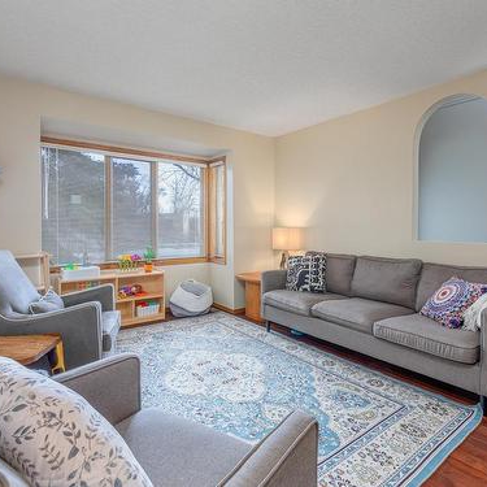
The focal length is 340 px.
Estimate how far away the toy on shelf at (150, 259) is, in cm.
439.8
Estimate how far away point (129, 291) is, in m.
4.096
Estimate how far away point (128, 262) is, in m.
4.152
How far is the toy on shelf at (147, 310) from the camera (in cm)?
411.3
